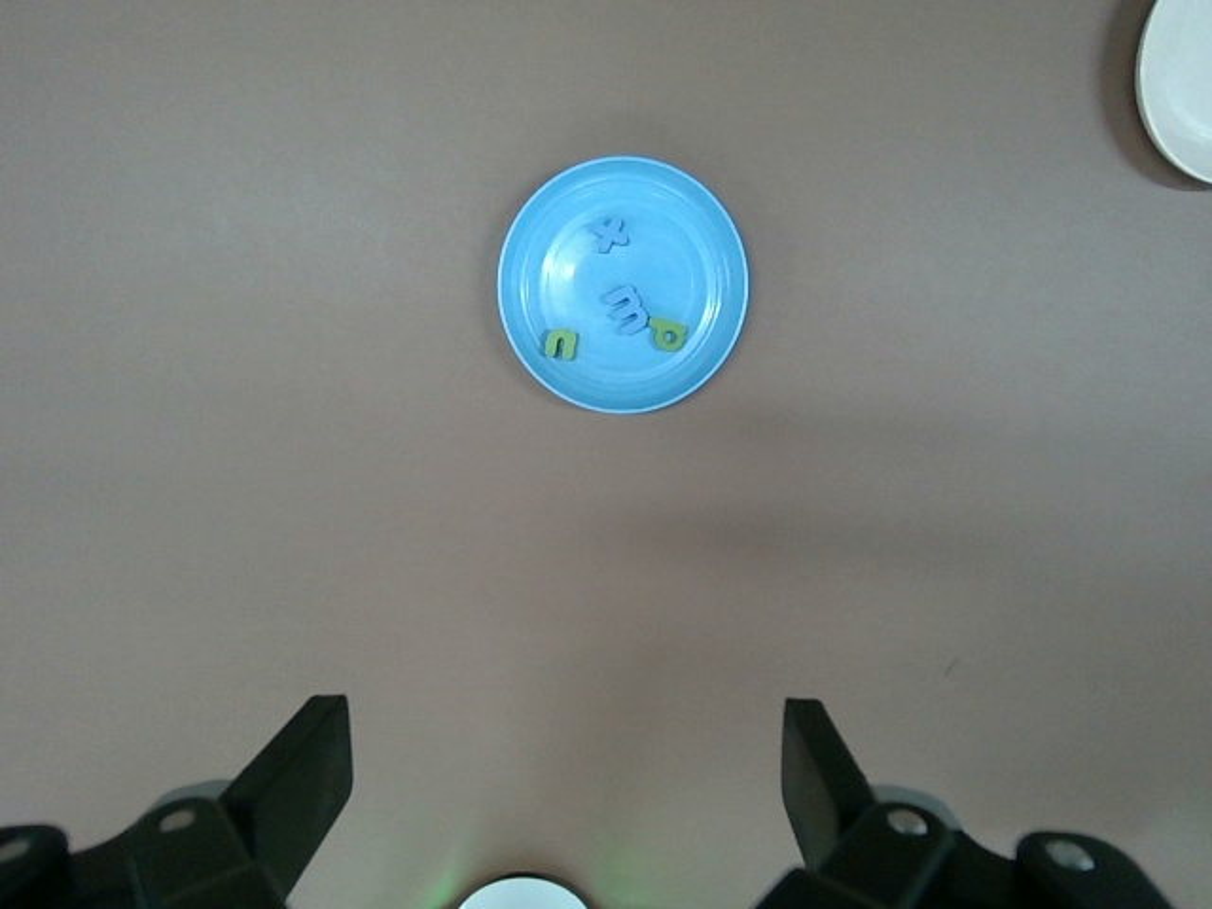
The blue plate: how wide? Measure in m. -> 0.201
